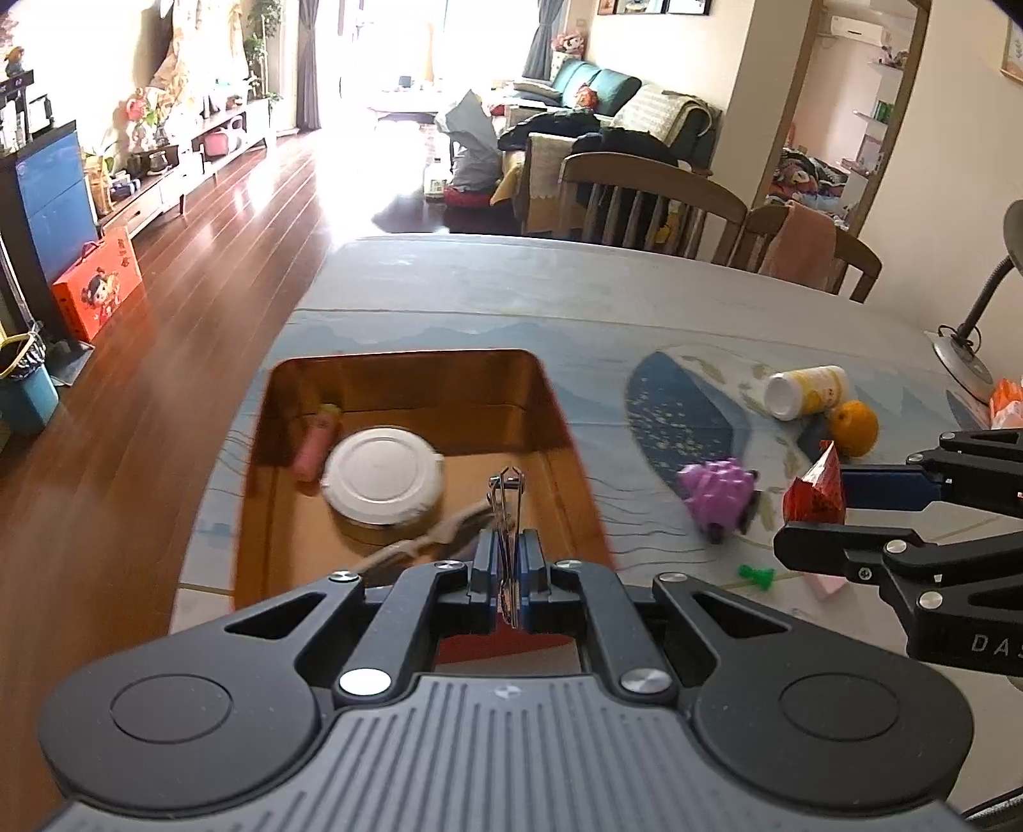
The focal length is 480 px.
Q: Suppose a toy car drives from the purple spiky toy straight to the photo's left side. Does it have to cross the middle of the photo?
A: yes
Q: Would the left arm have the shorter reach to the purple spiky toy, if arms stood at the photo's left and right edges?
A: no
